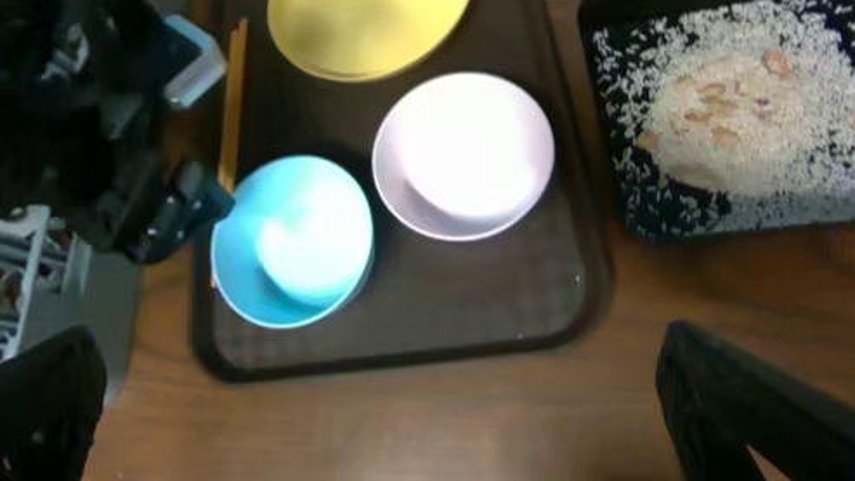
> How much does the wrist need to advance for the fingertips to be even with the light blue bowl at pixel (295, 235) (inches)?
approx. 11.9 in
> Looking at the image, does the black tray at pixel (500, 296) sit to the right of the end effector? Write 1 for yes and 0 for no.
1
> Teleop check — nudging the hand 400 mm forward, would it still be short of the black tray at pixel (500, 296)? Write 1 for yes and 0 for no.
0
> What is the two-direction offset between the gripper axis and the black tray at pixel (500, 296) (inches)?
right: 3.4 in, then down: 6.5 in
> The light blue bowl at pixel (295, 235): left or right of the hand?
left
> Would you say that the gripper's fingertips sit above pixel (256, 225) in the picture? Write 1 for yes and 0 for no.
0
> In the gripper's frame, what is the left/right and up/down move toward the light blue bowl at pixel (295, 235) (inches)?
left: 2.3 in, then down: 6.3 in
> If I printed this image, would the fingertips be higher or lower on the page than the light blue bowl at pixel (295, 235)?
lower
